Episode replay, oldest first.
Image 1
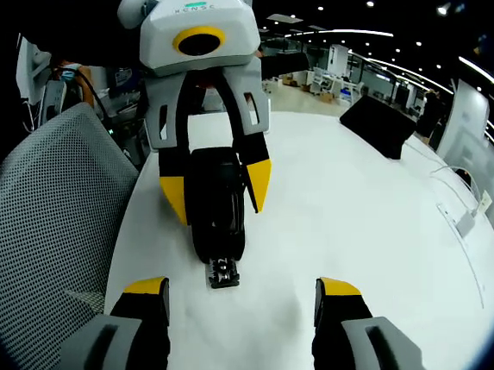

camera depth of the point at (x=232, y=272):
15 centimetres
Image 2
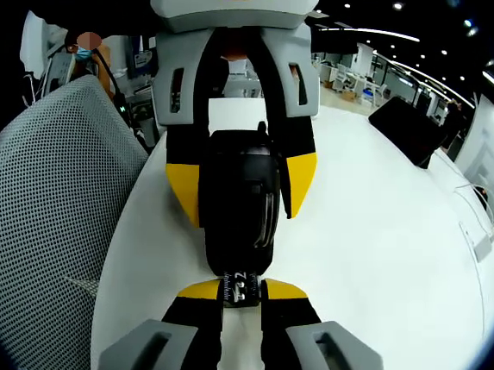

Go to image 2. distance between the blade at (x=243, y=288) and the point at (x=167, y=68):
15 centimetres
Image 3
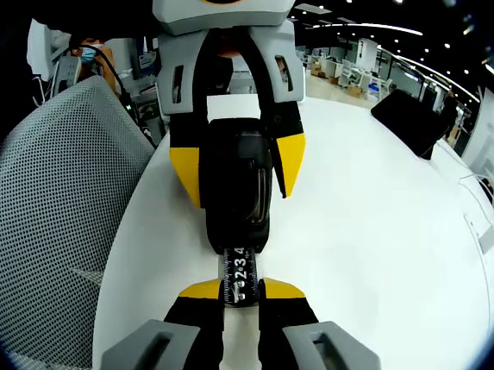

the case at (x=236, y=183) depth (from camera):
11 centimetres
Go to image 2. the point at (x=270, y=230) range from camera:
10 centimetres
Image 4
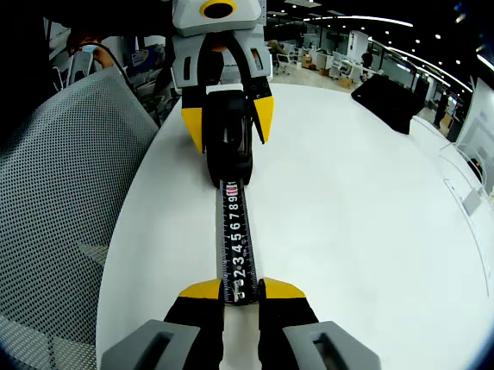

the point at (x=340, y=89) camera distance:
288 centimetres
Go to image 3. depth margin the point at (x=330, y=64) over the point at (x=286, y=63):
322 centimetres
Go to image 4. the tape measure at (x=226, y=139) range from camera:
17 centimetres
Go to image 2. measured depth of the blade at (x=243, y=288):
11 centimetres
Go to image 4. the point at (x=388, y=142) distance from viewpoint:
28 centimetres
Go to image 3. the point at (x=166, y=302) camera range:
11 centimetres
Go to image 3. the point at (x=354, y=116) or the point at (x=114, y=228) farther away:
the point at (x=354, y=116)
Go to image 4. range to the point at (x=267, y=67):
15 centimetres
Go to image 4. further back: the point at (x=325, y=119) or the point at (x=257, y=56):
the point at (x=325, y=119)
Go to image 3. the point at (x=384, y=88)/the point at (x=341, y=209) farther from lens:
the point at (x=384, y=88)
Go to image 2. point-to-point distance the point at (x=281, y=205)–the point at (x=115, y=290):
18 centimetres
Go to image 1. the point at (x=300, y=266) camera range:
16 centimetres
